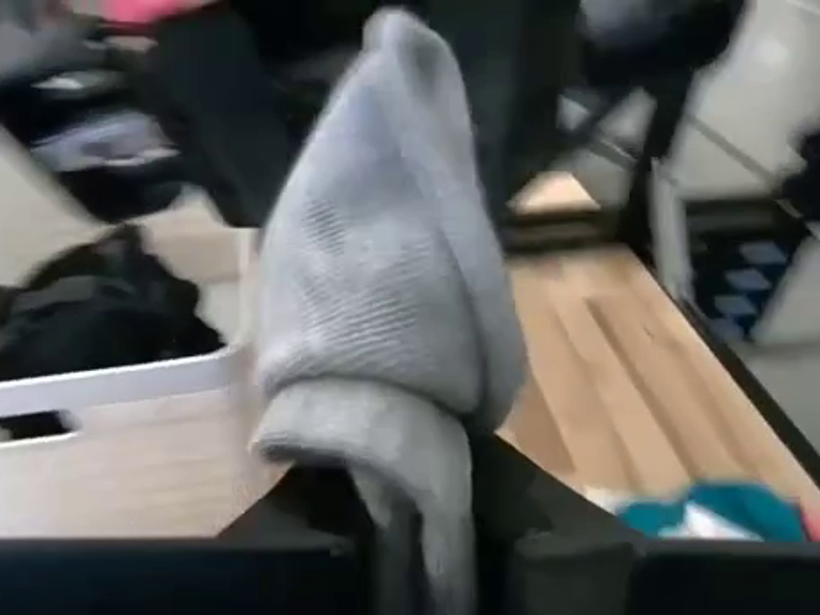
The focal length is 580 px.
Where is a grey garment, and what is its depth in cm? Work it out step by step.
Location: (389, 332)
Edge pixels: (261, 321), (519, 330)
Apparent size = sqrt((519 - 261)**2 + (330 - 321)**2) = 258 px
Real size ~ 3.8 cm
Depth = focal length * real size / apparent size = 580 * 3.8 / 258 = 8.5 cm
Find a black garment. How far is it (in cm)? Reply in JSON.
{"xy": [97, 314], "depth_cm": 45.5}
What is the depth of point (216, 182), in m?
0.149
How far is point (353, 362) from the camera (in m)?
0.078
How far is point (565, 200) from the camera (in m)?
0.778
